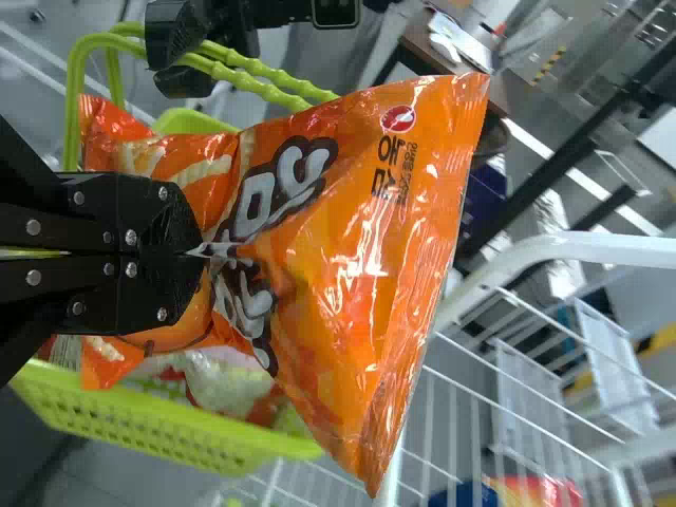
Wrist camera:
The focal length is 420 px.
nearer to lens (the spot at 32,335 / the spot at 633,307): The spot at 32,335
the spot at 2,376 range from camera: 10 cm
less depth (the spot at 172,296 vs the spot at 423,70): The spot at 172,296
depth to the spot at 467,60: 120 cm
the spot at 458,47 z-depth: 121 cm
